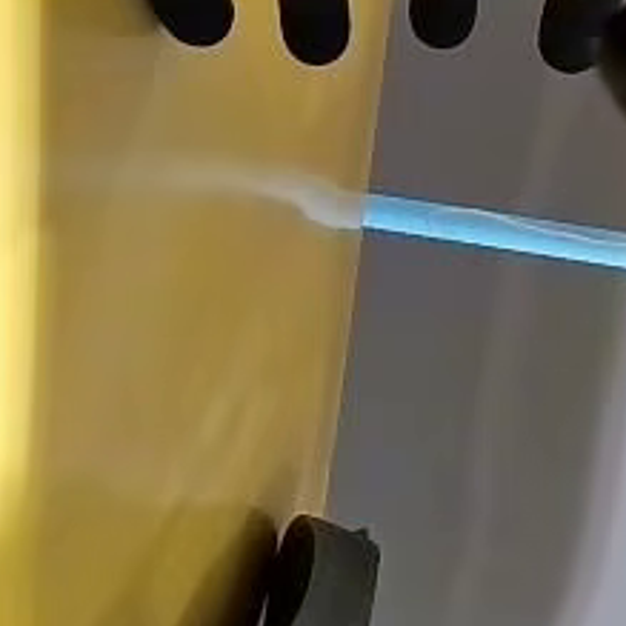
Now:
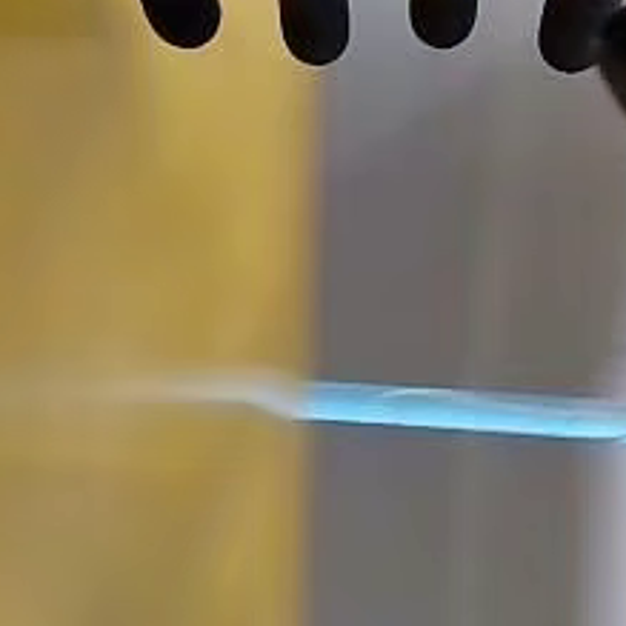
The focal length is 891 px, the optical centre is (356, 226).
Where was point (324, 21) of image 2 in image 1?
on the gripper
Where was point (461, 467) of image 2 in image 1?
[497, 284]
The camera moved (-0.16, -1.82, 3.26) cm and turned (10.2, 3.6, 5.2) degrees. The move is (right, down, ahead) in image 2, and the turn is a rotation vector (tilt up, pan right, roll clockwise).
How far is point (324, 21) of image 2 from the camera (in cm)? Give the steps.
Same point in image 1: it moves with the camera, so can't triangulate
Depth ≈ 18.2 cm
